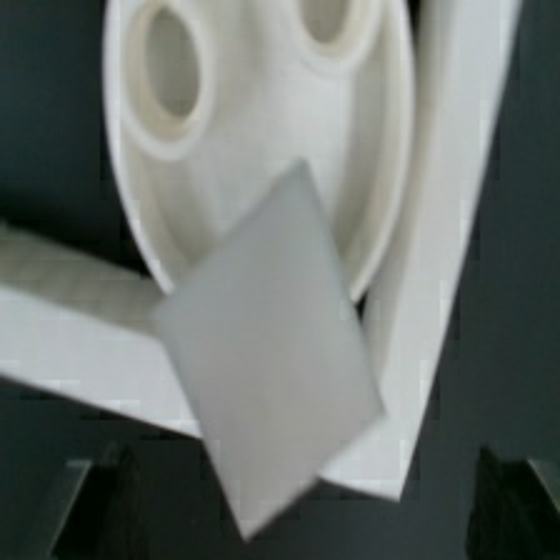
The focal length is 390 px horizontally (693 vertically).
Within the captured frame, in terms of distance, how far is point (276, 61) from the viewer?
0.146 metres

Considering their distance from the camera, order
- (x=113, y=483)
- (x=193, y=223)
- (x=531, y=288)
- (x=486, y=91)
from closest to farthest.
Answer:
(x=113, y=483) < (x=486, y=91) < (x=193, y=223) < (x=531, y=288)

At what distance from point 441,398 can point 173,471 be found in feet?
0.422

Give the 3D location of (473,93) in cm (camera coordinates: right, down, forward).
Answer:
(6.3, -3.4, 13.1)

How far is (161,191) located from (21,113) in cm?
5.7

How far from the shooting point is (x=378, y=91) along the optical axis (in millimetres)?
148

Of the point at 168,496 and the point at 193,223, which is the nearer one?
the point at 193,223

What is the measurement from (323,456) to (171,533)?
5.21 inches

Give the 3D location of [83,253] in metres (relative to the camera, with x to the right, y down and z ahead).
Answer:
(-0.081, -0.005, 0.161)

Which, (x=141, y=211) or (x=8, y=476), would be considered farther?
(x=8, y=476)

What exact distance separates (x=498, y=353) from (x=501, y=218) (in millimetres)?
38

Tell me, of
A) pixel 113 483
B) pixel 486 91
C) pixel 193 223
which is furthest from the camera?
pixel 193 223

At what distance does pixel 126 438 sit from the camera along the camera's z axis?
18.2cm

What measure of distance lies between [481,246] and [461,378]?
3.7cm

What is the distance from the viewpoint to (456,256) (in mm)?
142

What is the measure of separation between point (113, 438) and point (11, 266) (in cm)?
6.4

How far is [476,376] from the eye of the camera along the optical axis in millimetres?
188

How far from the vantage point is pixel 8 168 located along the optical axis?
155mm

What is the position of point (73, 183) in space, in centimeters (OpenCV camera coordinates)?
(-8.3, -2.1, 15.7)

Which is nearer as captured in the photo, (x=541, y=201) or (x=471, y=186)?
(x=471, y=186)

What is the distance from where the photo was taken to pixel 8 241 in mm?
147

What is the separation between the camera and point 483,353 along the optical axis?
186 mm

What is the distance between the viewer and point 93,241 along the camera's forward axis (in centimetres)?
16.2
